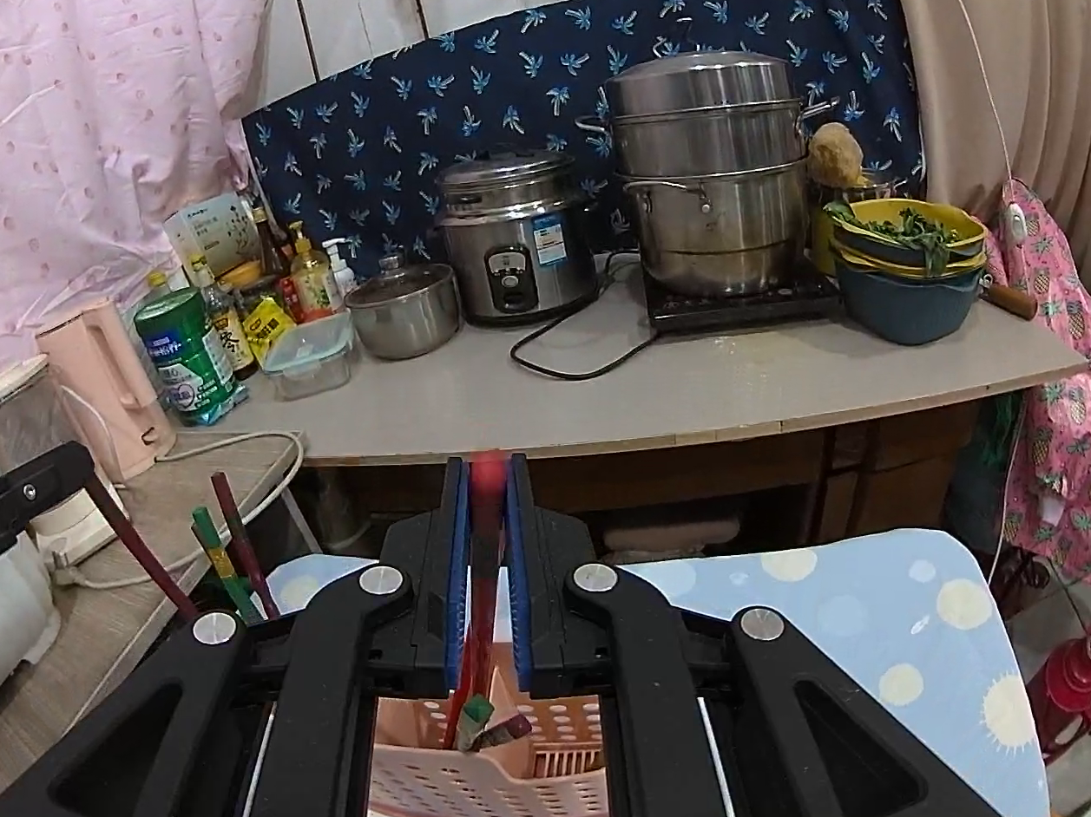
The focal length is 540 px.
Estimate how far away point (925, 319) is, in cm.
50.4
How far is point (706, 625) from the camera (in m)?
0.07
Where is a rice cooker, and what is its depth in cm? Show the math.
Position in the image: (510, 219)
Endpoints: (449, 254), (584, 220)
Size in pixels = √((584 − 449)² + (254 − 220)²) = 139 px
Physical size ≈ 22.4 cm
Depth = focal length × physical size / size in pixels = 540 × 22.4 / 139 = 87.0 cm
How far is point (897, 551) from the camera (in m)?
0.33
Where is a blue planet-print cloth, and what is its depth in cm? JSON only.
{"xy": [901, 607], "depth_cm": 28.0}
